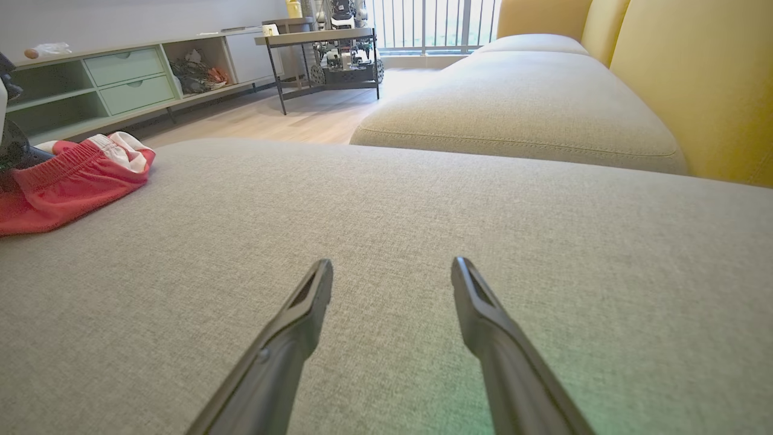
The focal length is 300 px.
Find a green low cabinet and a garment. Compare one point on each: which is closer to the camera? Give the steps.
Green low cabinet: at (120, 79), depth ≈ 164.6 cm
Garment: at (72, 179), depth ≈ 23.5 cm
Depths: 23.5 < 164.6
Closer to the camera: garment
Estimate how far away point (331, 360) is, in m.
0.123
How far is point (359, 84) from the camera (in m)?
2.382
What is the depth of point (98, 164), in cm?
24.6
